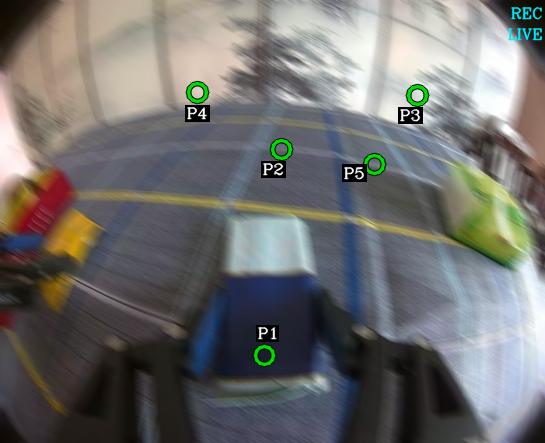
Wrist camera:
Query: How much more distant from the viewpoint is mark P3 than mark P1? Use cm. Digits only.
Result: 53.2
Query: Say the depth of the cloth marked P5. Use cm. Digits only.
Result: 23.3
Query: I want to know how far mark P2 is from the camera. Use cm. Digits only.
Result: 24.4
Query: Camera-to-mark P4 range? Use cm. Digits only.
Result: 76.5
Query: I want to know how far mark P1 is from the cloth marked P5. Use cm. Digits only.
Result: 25.0
